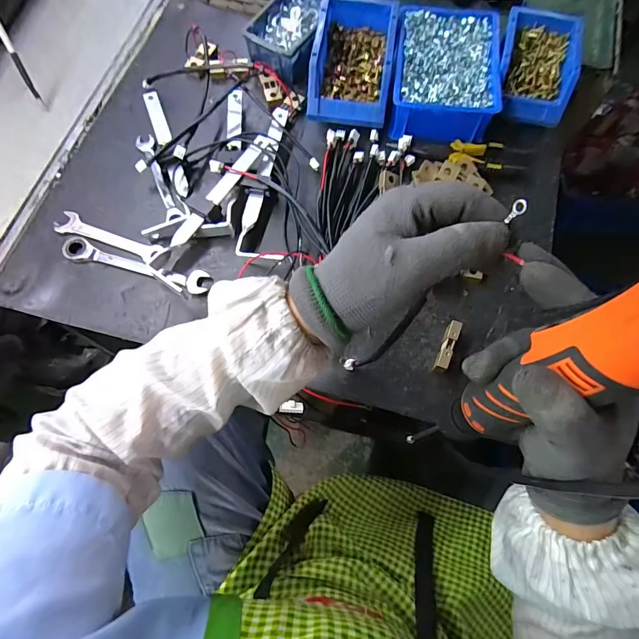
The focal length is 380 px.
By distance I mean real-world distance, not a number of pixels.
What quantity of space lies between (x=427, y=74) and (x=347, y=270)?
0.485 metres

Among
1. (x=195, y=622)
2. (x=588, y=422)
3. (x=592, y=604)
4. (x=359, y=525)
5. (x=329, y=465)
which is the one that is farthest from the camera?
(x=329, y=465)

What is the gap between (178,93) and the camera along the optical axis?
24.53 inches

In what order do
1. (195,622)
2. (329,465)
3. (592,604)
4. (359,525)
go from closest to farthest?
(592,604)
(195,622)
(359,525)
(329,465)

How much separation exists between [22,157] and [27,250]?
0.176 m

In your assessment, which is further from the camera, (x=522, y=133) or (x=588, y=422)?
(x=522, y=133)

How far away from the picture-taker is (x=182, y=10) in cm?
70.7

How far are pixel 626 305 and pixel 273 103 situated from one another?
0.596 meters

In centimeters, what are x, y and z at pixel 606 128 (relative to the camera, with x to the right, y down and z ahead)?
(91.0, -59.6, 122.7)

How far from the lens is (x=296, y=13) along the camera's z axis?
2.088 ft

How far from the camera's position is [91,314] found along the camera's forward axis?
0.506m

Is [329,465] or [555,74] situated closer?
[555,74]

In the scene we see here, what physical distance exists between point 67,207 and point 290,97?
0.357 meters

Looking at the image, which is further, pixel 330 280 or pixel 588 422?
pixel 330 280

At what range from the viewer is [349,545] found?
0.478 metres

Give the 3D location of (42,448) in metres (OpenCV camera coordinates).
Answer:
(-0.179, 0.085, 0.248)

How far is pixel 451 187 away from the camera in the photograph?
0.745 feet

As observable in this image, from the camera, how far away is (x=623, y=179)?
3.825 feet

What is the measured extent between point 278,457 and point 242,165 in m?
0.849

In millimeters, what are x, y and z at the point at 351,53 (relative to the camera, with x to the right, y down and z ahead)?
(50, -399, 609)

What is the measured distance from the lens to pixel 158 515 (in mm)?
392

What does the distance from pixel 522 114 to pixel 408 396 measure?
451 mm

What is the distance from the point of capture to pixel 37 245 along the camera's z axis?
0.540m
